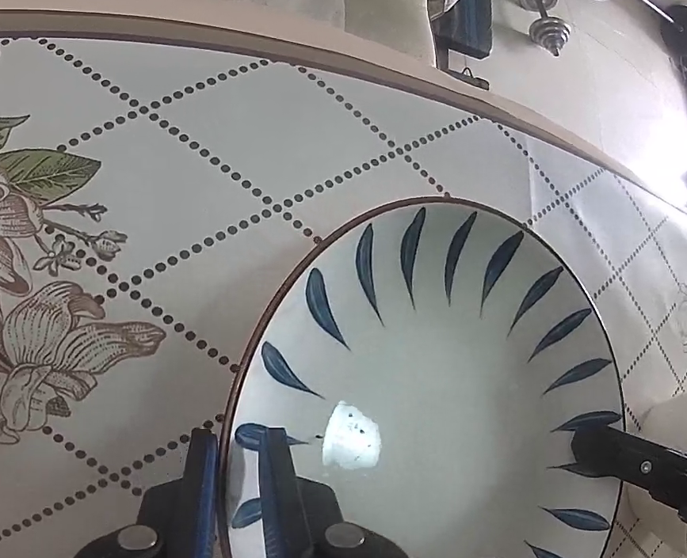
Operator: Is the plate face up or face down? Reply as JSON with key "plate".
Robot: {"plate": "face up"}
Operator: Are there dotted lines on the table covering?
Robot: Yes, dotted lines cross it in a diamond pattern.
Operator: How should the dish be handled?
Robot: Grip it gently by the rim and keep it level, as it may be breakable.
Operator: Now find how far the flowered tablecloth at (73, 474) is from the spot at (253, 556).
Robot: about 2.8 in
